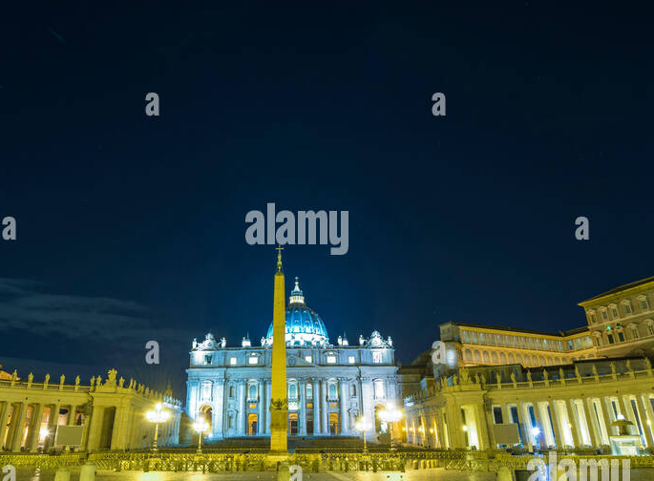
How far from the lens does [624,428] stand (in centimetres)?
4214

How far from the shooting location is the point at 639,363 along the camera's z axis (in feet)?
193

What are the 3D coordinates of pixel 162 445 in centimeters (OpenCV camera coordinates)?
(-2581, 3206, 7436)

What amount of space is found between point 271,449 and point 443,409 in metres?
31.9

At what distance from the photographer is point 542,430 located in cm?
6010

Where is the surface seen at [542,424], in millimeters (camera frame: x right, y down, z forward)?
(24633, 21499, 58266)

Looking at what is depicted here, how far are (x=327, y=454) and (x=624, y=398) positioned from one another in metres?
36.1

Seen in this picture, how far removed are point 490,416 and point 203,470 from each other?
1589 inches

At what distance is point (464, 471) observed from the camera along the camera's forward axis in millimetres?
28956

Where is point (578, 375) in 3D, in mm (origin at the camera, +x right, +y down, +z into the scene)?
(27486, 15227, 56443)

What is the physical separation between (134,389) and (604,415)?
50.7 m

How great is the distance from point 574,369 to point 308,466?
40438 millimetres

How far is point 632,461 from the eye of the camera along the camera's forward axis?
104ft

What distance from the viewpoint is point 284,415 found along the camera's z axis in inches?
1649

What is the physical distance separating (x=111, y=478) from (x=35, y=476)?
5.07m

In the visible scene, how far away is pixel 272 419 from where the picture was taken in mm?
41884

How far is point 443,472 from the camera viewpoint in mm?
27855

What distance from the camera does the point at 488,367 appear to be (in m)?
68.7
